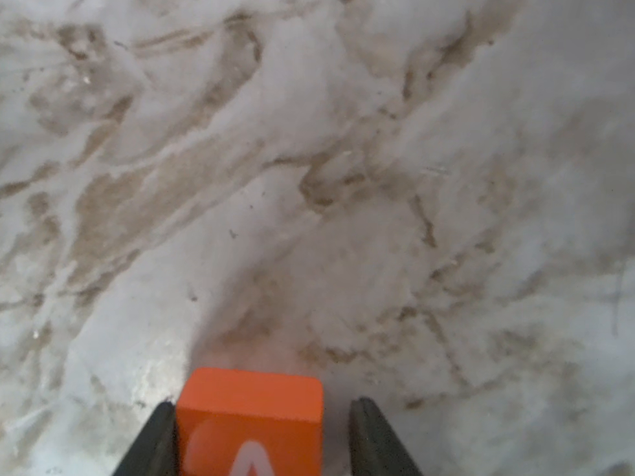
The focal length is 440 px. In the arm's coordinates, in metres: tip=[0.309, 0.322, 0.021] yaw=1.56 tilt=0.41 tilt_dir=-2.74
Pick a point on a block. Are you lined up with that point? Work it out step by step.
Block: pixel (251, 469)
Spot straight below the gripper: (268, 425)
Offset right in the picture ~ 0.000 m
Offset up in the picture ~ 0.003 m
Picture right, in the arm's axes = (cos(yaw), sin(yaw)) = (cos(1.56), sin(1.56)) = (0.011, 1.000)
Picture up, in the arm's axes = (-sin(yaw), cos(yaw)) = (-1.000, 0.011)
Move = offset right * picture right + offset up * picture up = 0.000 * (0.011, 1.000) + 0.003 * (-1.000, 0.011) = (-0.003, 0.000) m
Target = tip + move = (0.309, 0.322) + (-0.003, 0.000) = (0.306, 0.322) m
Distance to move = sqrt((-0.003)**2 + 0.000**2) = 0.003 m
Lined up (within 0.02 m)? 0.003 < 0.02, so yes
